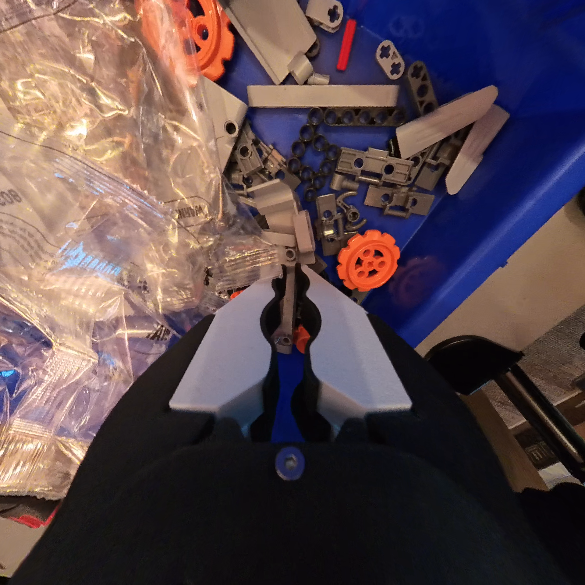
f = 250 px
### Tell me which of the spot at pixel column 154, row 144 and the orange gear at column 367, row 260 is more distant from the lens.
orange gear at column 367, row 260

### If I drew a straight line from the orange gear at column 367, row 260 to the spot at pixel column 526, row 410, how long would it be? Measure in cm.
26.1

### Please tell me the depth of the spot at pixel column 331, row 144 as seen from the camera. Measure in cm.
12.5

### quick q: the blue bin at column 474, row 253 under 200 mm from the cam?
yes

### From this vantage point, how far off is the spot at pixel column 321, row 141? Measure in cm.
12.9

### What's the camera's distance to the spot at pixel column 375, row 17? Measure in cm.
9.8

